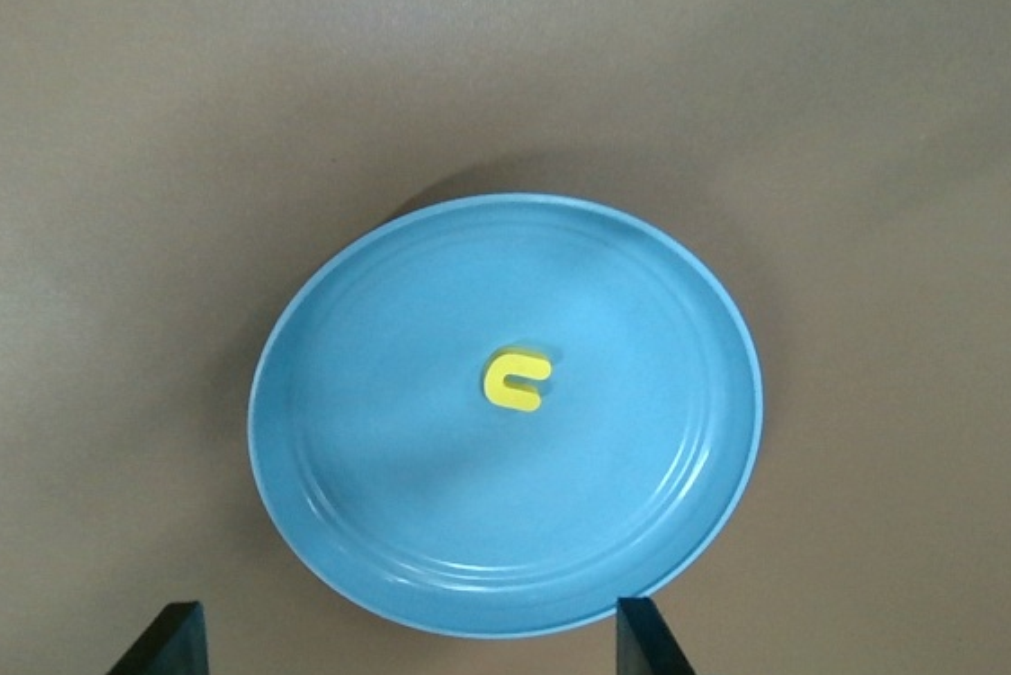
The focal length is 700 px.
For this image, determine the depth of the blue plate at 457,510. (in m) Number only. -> 0.304
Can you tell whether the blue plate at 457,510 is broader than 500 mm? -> No
